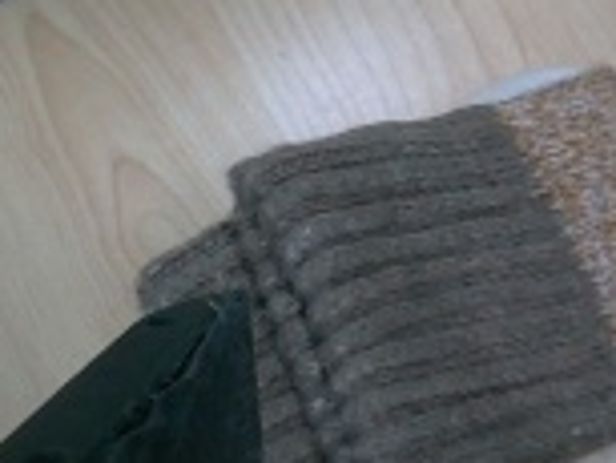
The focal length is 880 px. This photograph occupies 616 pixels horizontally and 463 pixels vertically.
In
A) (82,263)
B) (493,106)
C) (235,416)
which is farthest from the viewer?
(82,263)

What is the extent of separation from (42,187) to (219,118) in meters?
0.054

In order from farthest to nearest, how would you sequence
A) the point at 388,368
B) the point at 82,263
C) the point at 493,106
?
the point at 82,263
the point at 493,106
the point at 388,368

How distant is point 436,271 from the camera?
187mm

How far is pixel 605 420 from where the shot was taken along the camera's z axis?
178 mm

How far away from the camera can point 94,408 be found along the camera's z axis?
0.078 m

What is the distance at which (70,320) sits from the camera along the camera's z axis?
26.5 cm

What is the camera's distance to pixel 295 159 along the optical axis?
18.6 cm

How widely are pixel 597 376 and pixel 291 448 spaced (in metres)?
0.067

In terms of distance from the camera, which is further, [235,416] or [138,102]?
[138,102]

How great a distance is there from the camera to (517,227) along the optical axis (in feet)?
0.641

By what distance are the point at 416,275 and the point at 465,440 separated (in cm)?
3.6

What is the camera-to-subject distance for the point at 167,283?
0.196 m

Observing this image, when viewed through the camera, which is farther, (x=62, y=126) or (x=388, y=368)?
(x=62, y=126)

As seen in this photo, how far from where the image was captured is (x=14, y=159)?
283mm

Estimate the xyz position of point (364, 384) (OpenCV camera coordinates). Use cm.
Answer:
(1.1, 3.0, 17.2)

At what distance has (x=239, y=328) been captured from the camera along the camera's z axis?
3.84 inches

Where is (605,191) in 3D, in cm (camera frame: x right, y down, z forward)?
(7.0, -1.0, 20.0)

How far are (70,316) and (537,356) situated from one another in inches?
5.54

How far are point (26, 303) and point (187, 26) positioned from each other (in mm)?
98

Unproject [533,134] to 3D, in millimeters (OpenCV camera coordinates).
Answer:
(53, -23, 203)

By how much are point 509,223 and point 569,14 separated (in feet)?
0.410
